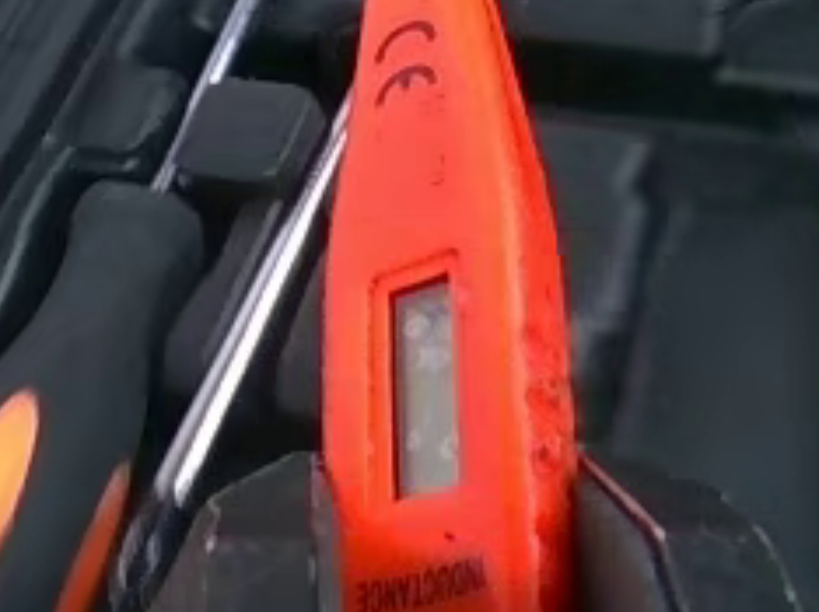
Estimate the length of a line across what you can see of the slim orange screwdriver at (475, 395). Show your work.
True span ~ 1.8 cm
Edge pixels: (324, 402), (573, 392)
Span in pixels = sqrt((573 - 324)**2 + (402 - 392)**2) = 249 px
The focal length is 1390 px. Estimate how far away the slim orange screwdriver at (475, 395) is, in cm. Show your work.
Distance from the camera = focal length * true span / span in pixels = 1390 * 1.8 / 249 = 10.0 cm
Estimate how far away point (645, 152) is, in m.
0.181
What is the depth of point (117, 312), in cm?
17.1
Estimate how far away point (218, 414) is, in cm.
16.5
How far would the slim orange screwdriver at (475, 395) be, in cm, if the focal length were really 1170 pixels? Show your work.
Distance from the camera = focal length * true span / span in pixels = 1170 * 1.8 / 249 = 8.5 cm
